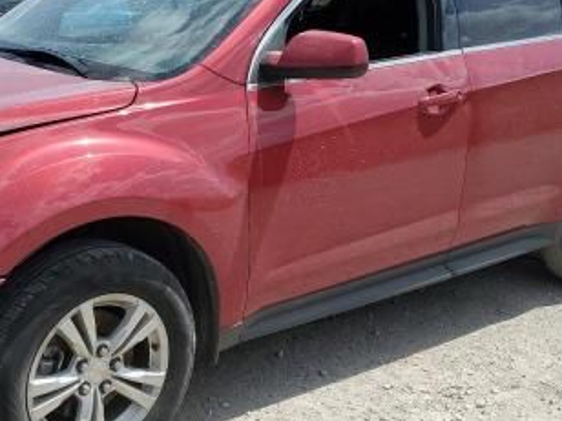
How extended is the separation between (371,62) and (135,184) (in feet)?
4.16

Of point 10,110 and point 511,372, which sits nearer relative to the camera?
point 10,110

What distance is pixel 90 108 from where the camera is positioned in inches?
118

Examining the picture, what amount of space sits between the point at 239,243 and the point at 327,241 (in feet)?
1.50

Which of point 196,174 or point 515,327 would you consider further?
point 515,327

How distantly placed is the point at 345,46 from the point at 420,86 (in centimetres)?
74

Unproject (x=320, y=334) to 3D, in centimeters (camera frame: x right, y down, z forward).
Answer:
(18, 57, 449)

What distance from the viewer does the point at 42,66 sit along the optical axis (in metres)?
3.39

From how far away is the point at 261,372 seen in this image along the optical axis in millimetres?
4095

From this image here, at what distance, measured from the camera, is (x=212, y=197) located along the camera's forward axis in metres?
3.21

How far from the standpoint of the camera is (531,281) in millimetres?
5377

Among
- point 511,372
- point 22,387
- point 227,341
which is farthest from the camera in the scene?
point 511,372

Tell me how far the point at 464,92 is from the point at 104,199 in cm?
179

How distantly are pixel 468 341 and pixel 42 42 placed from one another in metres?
2.34

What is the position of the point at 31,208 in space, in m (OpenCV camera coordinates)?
(-0.72, 0.00, 2.74)

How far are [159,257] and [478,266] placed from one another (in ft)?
5.64

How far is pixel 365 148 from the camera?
3.71 meters

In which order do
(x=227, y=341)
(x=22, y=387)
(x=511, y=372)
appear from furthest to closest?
(x=511, y=372) > (x=227, y=341) > (x=22, y=387)

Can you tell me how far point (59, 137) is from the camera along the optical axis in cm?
288

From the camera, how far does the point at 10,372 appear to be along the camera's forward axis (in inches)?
110

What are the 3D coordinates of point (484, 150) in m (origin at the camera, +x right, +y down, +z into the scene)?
(0.86, -0.26, 4.23)

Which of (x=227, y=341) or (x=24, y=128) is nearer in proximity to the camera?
(x=24, y=128)

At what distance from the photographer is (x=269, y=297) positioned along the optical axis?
3.58 m
